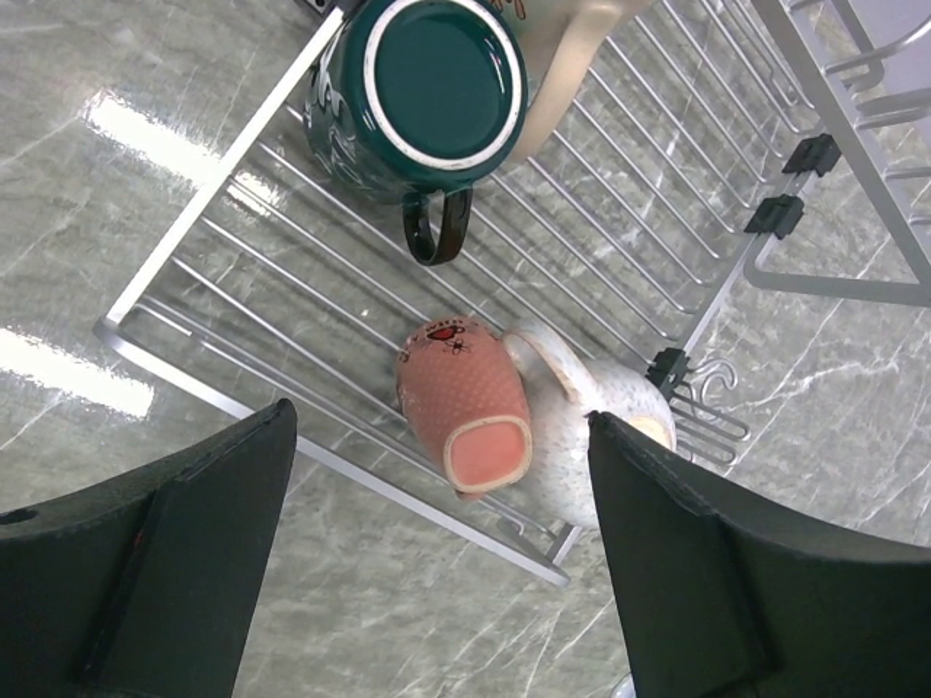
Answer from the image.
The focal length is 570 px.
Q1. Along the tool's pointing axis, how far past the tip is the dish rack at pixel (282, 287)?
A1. 16.6 centimeters

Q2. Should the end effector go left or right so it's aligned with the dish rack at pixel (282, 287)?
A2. left

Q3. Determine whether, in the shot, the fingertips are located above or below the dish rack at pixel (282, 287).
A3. below

